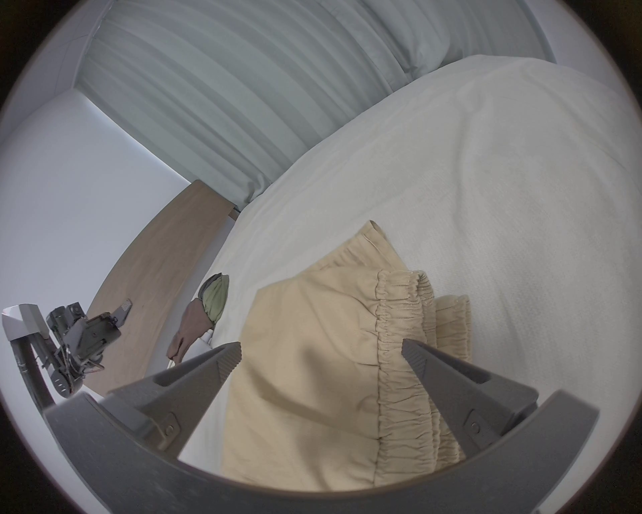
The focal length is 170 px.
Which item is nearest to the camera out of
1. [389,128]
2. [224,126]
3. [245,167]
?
[389,128]

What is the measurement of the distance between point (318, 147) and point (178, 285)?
43.02 inches

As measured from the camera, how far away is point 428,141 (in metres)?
0.223

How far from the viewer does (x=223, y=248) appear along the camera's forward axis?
0.950 metres

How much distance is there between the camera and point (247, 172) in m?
1.139

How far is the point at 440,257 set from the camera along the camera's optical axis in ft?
0.412

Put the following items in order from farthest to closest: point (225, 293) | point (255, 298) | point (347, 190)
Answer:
point (225, 293) > point (347, 190) > point (255, 298)

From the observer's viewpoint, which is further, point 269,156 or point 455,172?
point 269,156

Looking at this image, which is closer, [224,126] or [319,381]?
[319,381]

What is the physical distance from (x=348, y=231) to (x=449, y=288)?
0.147 m

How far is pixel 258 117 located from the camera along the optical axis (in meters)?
0.837

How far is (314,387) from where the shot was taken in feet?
0.378

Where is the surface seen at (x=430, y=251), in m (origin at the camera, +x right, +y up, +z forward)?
(0.095, 0.006, 0.134)

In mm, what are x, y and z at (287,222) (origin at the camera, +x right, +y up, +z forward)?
(-82, 89, 430)

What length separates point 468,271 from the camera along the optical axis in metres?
0.104

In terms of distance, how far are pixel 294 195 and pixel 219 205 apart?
1.011 m

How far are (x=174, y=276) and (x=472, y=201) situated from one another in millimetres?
1192

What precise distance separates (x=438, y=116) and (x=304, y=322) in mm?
436

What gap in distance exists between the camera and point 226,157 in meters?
1.037

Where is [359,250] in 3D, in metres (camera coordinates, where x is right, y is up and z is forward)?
(0.041, 0.007, 0.175)

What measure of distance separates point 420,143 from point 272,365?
1.231ft

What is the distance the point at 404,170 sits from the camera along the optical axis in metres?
0.224

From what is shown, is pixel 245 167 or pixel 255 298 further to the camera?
pixel 245 167
